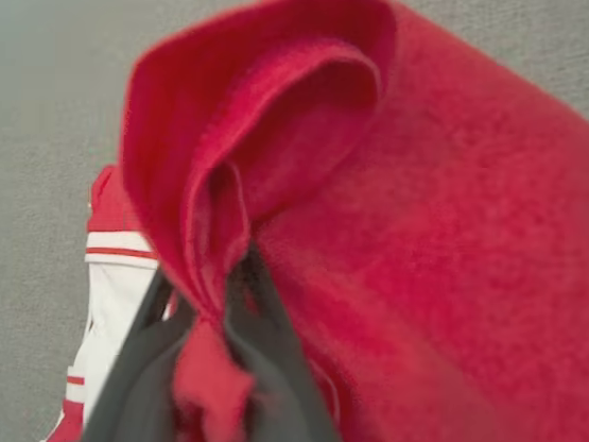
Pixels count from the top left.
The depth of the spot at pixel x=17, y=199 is 35.6 centimeters.
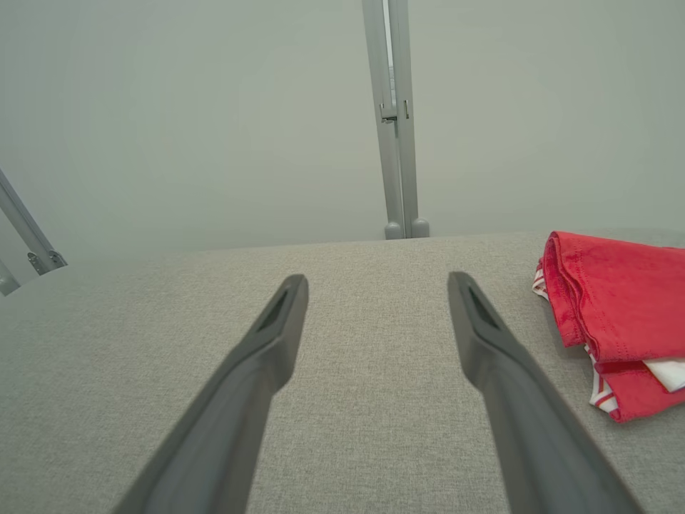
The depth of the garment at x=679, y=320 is 23.6 centimeters.
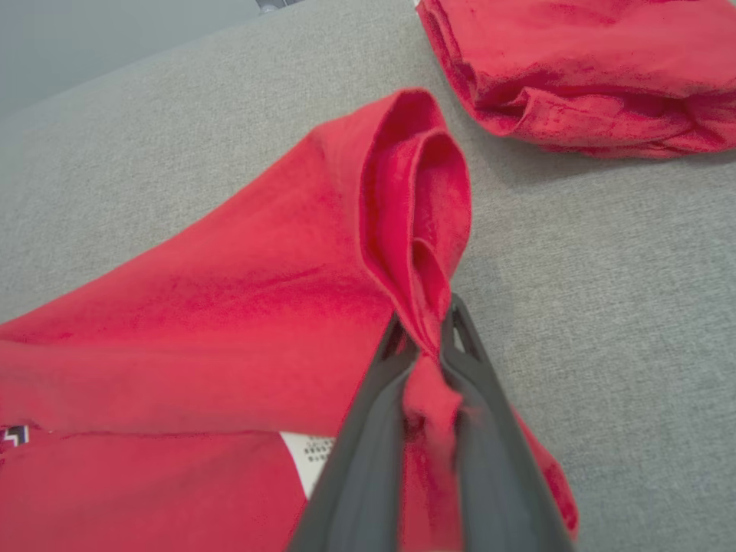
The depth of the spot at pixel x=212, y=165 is 24.5 centimeters.
